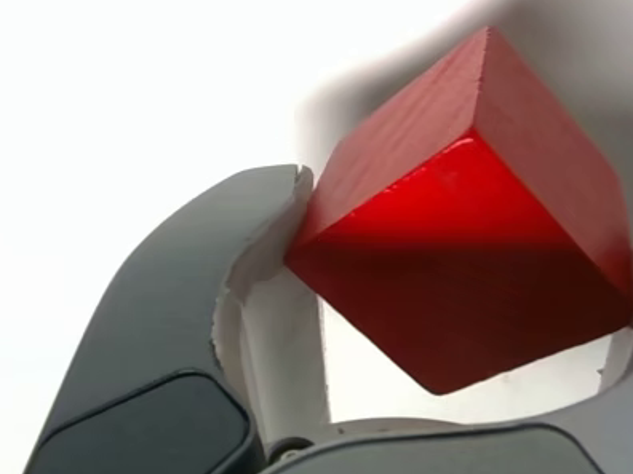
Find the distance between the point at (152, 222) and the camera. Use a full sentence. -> The range from the camera to the point at (152, 222) is 0.216 m.
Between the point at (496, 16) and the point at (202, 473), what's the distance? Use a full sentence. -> The actual distance between the point at (496, 16) and the point at (202, 473) is close to 0.132 m.
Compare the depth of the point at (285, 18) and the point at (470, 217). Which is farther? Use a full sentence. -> Depth comparison of the point at (285, 18) and the point at (470, 217): the farther is the point at (285, 18).
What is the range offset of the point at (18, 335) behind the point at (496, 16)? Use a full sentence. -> Measured from the camera, the point at (18, 335) sits behind the point at (496, 16) by 0.116 m.
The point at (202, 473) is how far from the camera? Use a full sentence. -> Relative to the camera, the point at (202, 473) sits at a depth of 0.064 m.
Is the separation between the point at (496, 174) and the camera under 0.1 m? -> yes
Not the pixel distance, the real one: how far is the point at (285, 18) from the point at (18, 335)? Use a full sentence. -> The distance of the point at (285, 18) from the point at (18, 335) is about 0.189 m.
